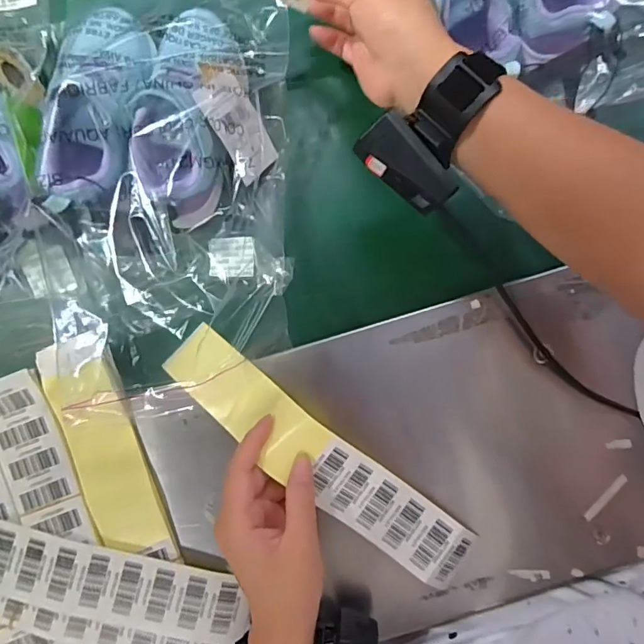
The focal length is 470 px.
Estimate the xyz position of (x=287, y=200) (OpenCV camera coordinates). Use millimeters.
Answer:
(-29, -104, 399)

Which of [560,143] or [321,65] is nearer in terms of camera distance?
[560,143]

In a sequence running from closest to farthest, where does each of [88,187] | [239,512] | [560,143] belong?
[560,143]
[239,512]
[88,187]

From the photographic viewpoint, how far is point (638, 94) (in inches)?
15.11

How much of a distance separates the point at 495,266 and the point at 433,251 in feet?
0.18

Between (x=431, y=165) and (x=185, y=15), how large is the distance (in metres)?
0.22

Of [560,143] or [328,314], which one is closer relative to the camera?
[560,143]

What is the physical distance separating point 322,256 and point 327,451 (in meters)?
0.17

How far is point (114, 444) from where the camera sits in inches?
14.54

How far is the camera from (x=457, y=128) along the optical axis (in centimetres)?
29.6

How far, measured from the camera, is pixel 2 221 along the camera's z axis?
0.35 metres

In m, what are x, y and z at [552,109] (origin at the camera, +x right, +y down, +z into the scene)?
(0.138, -0.127, 0.279)

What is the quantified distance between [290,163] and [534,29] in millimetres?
227

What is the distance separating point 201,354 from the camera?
393 mm

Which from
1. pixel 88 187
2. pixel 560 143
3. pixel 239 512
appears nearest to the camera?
pixel 560 143

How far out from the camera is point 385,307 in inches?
16.39

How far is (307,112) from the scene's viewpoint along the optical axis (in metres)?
0.42

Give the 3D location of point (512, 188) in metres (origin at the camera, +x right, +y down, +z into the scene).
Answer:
(0.123, -0.086, 0.301)

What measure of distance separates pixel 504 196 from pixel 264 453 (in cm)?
24.1

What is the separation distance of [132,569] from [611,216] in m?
0.41

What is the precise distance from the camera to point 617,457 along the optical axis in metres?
0.45

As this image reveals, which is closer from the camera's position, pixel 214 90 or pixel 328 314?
pixel 214 90

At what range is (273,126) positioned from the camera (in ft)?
1.32
